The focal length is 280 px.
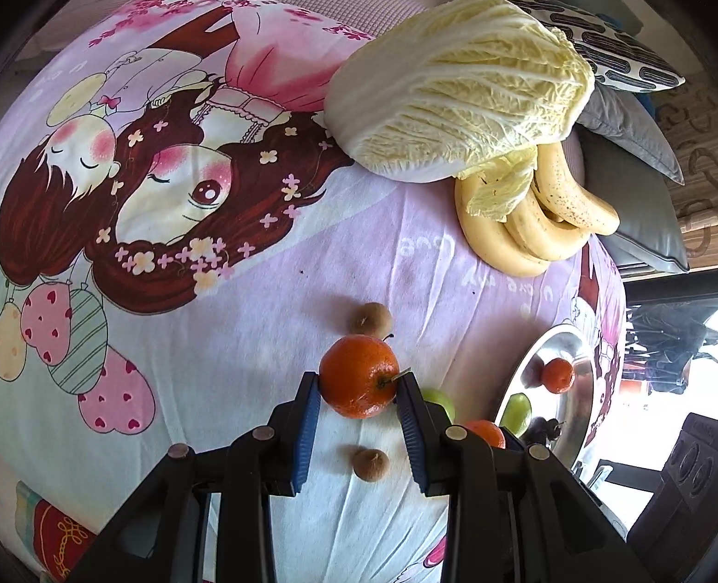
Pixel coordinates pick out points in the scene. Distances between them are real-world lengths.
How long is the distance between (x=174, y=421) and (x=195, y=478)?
115 mm

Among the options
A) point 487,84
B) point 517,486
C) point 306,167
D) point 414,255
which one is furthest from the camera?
point 414,255

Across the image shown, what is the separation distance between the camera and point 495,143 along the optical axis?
11.9 cm

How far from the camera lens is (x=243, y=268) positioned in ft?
0.551

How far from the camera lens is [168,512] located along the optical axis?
0.039 m

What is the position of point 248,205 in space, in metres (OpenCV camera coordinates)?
(-0.074, -0.059, 0.174)

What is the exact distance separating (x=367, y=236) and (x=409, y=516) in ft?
0.781

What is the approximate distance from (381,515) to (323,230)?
0.229 metres

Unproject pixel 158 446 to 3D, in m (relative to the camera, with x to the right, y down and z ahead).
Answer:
(-0.133, 0.100, 0.130)

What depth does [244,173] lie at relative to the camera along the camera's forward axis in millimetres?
173

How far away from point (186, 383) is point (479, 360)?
0.757 feet

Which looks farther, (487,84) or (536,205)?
(536,205)

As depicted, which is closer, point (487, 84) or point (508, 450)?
point (508, 450)

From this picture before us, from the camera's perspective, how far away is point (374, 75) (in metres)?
0.119

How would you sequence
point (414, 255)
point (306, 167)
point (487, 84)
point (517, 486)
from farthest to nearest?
point (414, 255) > point (306, 167) > point (487, 84) > point (517, 486)

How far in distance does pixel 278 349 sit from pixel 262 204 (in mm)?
97

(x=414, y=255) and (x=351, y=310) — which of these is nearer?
(x=351, y=310)

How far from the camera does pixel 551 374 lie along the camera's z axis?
0.246m

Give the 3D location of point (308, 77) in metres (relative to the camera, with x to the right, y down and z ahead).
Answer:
(-0.045, -0.197, 0.202)

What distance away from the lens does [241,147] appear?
0.173 meters

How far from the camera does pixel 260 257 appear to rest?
6.79 inches

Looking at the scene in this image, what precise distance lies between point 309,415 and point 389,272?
0.438 ft

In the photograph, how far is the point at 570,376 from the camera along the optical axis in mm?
234
